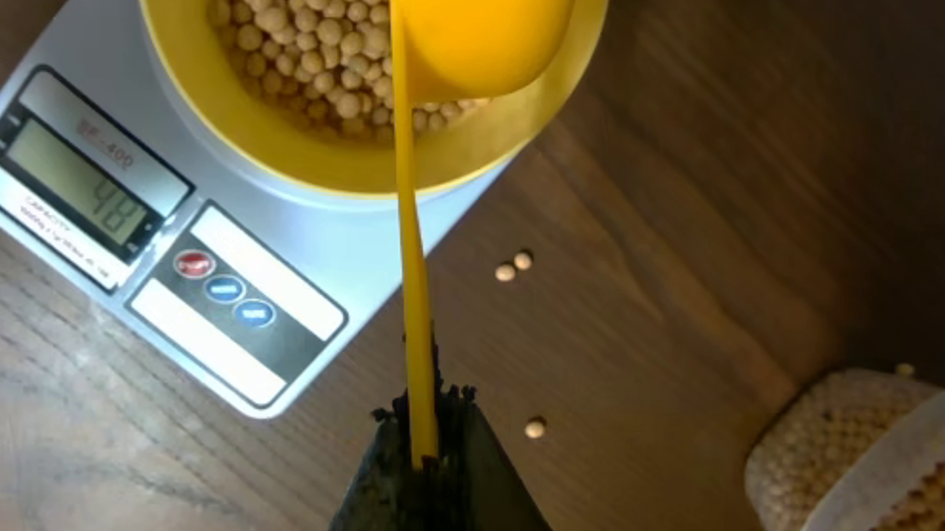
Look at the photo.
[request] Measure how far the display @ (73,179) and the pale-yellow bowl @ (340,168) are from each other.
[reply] Around 0.112 meters.
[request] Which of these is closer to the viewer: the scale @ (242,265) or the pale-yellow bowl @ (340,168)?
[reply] The pale-yellow bowl.
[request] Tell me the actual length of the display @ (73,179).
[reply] Around 0.051 meters.
